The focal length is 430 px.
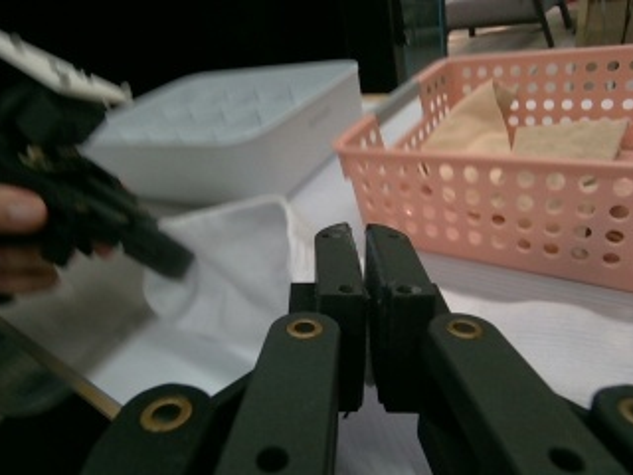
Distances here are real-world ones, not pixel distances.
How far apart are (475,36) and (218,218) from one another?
4.023 m

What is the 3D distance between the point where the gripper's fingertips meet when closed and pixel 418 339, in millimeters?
37

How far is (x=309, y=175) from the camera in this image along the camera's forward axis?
17.84 inches

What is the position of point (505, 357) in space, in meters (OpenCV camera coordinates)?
(0.028, 0.018, 0.064)

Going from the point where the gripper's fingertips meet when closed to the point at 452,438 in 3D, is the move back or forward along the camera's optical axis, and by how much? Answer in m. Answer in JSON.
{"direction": "back", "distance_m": 0.043}

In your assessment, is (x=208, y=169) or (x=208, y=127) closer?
(x=208, y=169)

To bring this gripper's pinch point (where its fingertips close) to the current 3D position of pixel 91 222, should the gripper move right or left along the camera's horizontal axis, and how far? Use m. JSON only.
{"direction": "left", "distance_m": 0.142}

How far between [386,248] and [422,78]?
33.7 centimetres

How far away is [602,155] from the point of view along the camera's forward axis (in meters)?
0.319

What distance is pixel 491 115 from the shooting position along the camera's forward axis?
0.382 m

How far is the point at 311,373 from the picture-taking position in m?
0.062

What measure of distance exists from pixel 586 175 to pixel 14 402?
36.2cm

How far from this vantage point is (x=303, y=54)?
1.623m

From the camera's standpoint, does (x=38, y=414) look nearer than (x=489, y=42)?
Yes

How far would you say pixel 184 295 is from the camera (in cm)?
26.9

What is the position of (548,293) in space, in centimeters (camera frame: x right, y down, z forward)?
(13.8, 3.3, 25.2)

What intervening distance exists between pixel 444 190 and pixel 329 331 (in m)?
0.215

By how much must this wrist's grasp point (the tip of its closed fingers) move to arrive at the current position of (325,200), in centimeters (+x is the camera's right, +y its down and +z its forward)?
(-0.2, -4.1, 29.9)

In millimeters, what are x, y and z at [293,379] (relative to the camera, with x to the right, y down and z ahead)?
(-3, 20, 60)

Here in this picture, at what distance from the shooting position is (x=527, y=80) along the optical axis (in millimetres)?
383

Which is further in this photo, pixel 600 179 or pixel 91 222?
pixel 91 222

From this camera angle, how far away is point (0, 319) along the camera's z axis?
0.364 m

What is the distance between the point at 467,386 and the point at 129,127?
63.0cm

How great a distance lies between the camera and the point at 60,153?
0.273 metres

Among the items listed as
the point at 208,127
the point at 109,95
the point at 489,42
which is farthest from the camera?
the point at 489,42

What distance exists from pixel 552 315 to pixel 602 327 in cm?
2.3

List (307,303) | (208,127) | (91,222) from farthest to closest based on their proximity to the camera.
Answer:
1. (208,127)
2. (91,222)
3. (307,303)
